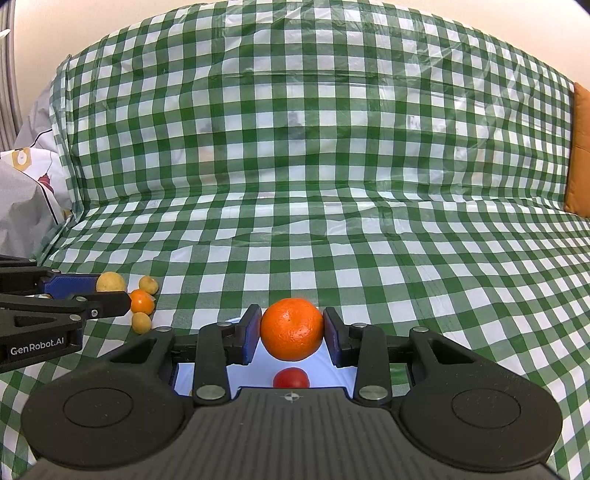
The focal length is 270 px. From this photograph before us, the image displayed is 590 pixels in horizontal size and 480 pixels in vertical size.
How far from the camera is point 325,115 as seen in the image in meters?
0.50

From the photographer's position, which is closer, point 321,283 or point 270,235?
point 321,283

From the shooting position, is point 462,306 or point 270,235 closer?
point 462,306

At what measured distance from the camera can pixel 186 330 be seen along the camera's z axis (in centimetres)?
31.1

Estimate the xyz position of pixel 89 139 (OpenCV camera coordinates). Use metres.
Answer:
(-0.469, -0.250, 0.472)

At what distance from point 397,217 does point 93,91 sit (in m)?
0.72

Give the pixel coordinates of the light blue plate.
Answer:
(329, 368)

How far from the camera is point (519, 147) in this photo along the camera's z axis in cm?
49.9

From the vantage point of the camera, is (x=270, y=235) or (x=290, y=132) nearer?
(x=270, y=235)

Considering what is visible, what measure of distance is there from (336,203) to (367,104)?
218 mm

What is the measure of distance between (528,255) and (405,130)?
0.36 meters

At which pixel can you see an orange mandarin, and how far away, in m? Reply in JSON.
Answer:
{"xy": [291, 329], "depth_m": 0.126}

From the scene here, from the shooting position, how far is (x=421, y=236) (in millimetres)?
445

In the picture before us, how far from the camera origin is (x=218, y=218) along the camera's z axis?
1.610ft

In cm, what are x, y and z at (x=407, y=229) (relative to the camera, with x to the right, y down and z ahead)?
(20.5, -3.2, 46.0)

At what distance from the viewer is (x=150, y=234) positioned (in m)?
0.46

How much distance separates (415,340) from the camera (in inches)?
3.26

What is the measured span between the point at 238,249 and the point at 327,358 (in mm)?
224

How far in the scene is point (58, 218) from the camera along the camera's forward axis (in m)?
0.47

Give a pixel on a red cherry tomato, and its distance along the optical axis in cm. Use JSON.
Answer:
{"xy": [291, 379], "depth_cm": 23.4}
